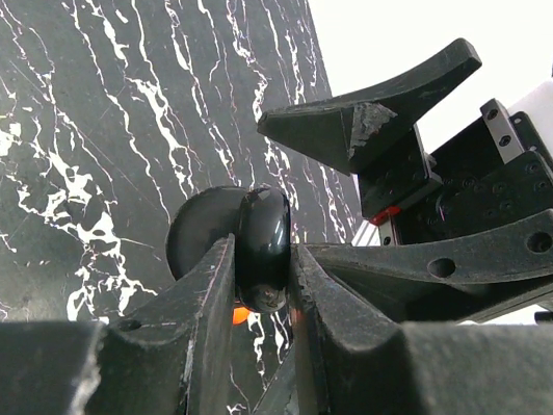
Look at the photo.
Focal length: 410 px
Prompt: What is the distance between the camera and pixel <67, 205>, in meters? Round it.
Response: around 0.25 meters

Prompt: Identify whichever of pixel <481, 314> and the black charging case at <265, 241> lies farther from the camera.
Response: pixel <481, 314>

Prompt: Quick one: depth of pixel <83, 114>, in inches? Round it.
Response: around 11 inches

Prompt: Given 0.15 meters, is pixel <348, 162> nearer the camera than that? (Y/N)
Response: N

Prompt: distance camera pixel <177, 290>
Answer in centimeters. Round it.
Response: around 10 centimeters

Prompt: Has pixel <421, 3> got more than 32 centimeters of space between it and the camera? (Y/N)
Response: Y

